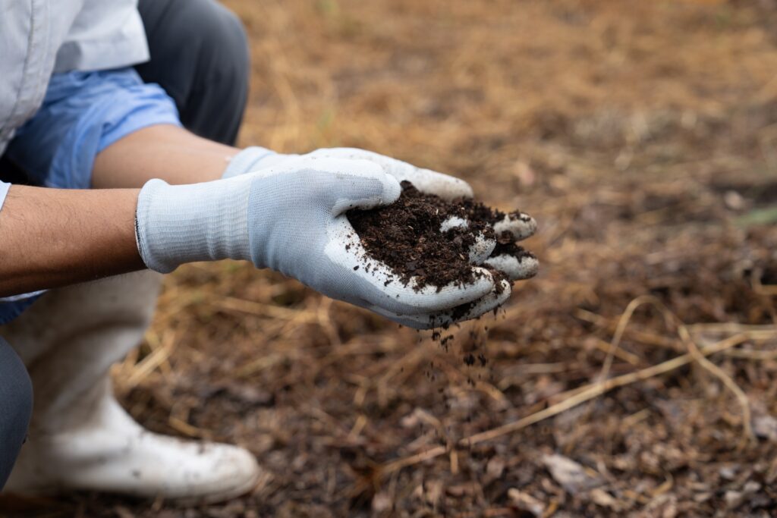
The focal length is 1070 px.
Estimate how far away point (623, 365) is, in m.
0.92
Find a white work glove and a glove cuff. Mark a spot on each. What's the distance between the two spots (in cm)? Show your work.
White work glove: at (294, 233), depth ≈ 63.4 cm
Glove cuff: at (193, 223), depth ≈ 63.7 cm
Offset in the image plane ≈ 6.1 cm
Depth offset = 63.7 - 63.4 = 0.3 cm
Straight-line distance = sqrt(offset in the image plane^2 + depth offset^2) = sqrt(6.1^2 + 0.3^2) = 6.1 cm
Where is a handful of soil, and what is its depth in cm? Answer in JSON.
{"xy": [426, 239], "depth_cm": 66.2}
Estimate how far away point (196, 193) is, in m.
0.64
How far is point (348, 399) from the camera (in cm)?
94.7
